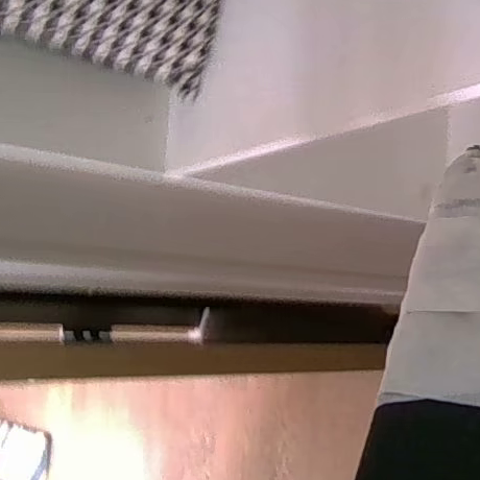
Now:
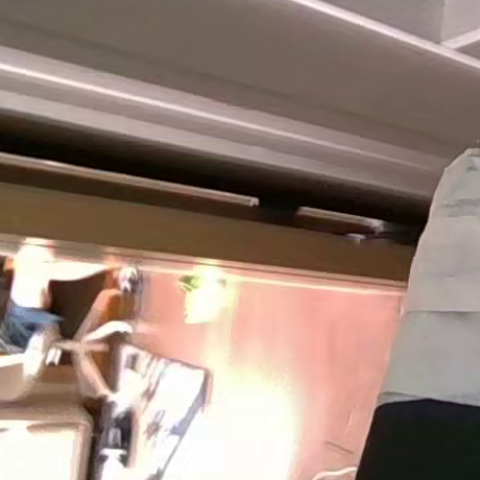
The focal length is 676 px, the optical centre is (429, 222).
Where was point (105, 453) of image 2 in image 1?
out of view
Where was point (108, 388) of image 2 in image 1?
out of view
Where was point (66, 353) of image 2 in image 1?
out of view
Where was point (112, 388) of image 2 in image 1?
out of view
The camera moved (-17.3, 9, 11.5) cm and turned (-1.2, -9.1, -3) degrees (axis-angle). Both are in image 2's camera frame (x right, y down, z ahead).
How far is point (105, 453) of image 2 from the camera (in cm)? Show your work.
In image 1: out of view, so can't triangulate
Depth ~ 310.0 cm
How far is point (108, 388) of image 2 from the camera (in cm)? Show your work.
In image 1: out of view, so can't triangulate
Depth ~ 314.1 cm
